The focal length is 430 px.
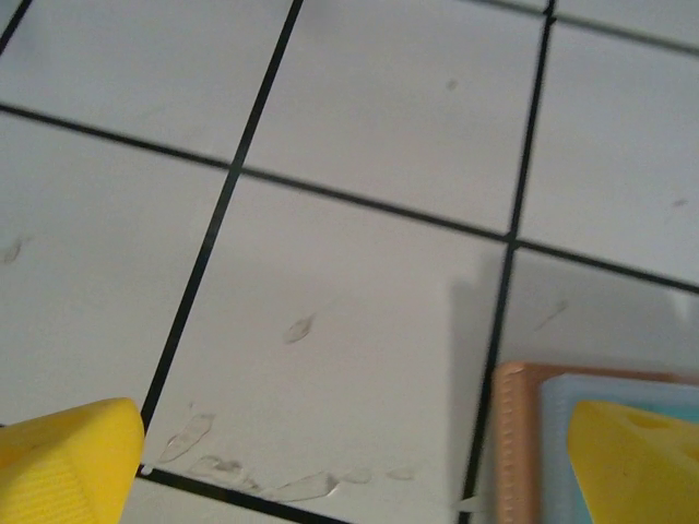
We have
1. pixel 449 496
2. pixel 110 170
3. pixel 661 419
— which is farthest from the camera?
pixel 110 170

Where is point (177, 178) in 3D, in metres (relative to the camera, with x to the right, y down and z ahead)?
(-0.059, -0.030, 0.150)

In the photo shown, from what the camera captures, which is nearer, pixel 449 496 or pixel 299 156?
pixel 449 496

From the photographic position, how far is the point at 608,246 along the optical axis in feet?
0.493

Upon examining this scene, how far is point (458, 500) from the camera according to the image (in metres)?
0.128

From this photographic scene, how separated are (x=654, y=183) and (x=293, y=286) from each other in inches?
5.38

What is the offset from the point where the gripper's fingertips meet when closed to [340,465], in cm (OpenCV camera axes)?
(-0.4, 2.6, 3.5)

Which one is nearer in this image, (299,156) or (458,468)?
(458,468)

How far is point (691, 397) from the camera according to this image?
0.130 m

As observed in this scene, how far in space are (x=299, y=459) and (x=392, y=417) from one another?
3.1cm

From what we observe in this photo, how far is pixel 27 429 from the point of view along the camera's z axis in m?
0.076

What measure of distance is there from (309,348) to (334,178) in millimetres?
60

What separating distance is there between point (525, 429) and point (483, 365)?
0.022 metres

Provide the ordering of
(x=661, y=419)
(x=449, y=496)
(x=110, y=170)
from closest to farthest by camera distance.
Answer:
(x=661, y=419) < (x=449, y=496) < (x=110, y=170)

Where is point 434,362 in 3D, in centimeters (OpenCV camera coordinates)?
(2.8, 3.1, 13.8)

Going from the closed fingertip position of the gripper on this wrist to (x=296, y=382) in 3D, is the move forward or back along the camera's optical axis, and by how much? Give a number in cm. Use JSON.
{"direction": "forward", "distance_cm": 4.1}

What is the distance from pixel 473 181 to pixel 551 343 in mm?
61

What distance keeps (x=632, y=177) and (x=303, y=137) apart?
122 mm

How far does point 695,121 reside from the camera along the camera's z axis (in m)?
0.165

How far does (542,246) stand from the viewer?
5.87 inches

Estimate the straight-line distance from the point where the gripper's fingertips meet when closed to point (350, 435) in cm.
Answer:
4.1

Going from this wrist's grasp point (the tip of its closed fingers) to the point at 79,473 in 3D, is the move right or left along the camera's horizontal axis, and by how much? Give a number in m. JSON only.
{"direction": "left", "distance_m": 0.048}

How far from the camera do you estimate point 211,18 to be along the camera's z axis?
0.550 feet

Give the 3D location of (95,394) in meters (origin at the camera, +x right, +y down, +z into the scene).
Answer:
(-0.077, 0.040, 0.131)

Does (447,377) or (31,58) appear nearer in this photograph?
(447,377)

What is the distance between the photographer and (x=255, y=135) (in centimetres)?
15.5

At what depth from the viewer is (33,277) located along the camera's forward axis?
0.139 metres
